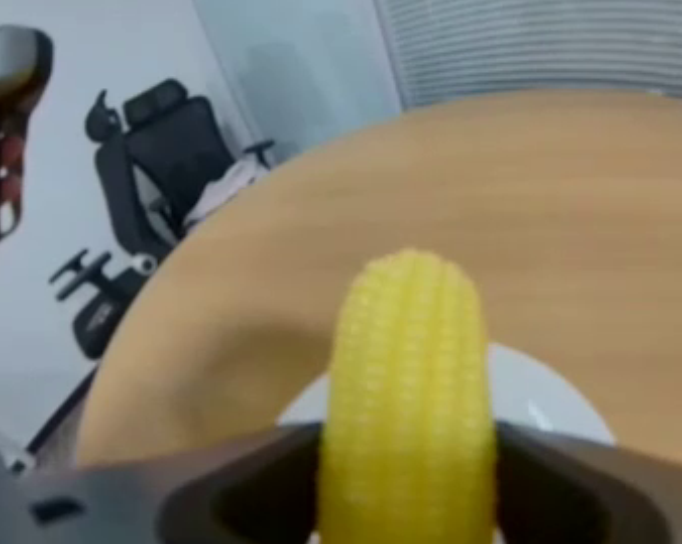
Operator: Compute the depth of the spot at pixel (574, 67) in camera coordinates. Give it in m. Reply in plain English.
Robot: The range from the camera to the spot at pixel (574, 67) is 0.478 meters.
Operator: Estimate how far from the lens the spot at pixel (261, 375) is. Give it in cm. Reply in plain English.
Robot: The spot at pixel (261, 375) has a depth from the camera of 18.7 centimeters.
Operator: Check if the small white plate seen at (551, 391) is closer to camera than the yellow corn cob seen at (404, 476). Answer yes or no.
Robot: no
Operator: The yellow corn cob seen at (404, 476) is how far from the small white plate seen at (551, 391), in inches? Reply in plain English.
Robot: Going straight from the small white plate seen at (551, 391) to the yellow corn cob seen at (404, 476) covers 2.9 inches.
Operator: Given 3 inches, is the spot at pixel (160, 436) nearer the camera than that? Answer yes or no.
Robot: no
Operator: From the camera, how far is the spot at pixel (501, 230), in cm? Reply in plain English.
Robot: The distance from the camera to the spot at pixel (501, 230) is 21.0 centimeters.
